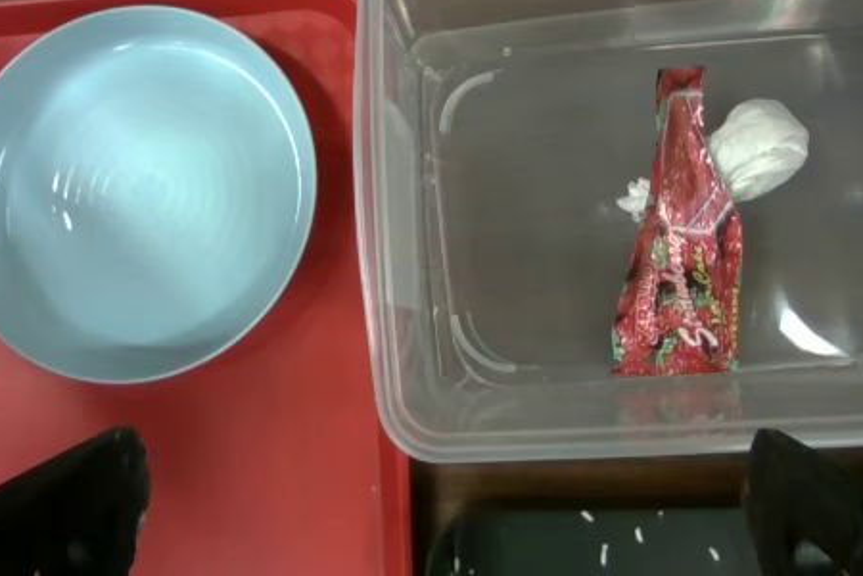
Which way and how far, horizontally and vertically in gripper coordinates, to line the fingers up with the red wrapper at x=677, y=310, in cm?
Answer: right by 10.0 centimeters, down by 7.3 centimeters
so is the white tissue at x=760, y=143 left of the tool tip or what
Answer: nope
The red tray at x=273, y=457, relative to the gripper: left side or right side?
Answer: left
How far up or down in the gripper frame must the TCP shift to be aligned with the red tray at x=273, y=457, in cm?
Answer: down by 15.0 centimeters
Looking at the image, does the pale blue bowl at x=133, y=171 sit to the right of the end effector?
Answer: nope
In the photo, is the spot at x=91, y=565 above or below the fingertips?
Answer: below
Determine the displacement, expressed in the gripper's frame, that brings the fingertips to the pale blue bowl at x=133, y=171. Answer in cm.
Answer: left by 16.1 centimeters, down by 3.4 centimeters, forward by 22.7 centimeters
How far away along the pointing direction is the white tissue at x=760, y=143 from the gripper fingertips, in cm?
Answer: 18.8 centimeters
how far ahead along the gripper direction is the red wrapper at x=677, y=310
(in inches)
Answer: 6.3 inches
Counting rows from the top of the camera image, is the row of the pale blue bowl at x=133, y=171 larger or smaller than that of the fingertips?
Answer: smaller
